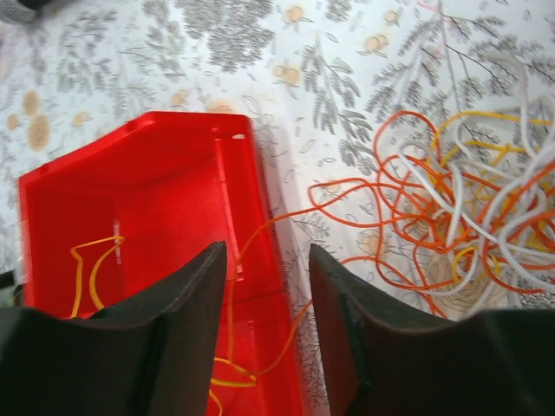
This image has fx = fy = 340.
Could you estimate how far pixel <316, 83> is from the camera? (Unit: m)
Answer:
0.243m
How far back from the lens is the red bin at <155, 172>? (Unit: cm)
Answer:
27.6cm
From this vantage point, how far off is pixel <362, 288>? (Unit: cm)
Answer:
9.4cm
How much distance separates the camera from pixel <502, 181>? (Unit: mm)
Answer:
193mm
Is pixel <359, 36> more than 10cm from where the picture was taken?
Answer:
Yes
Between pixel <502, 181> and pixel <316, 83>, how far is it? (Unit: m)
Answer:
0.134m
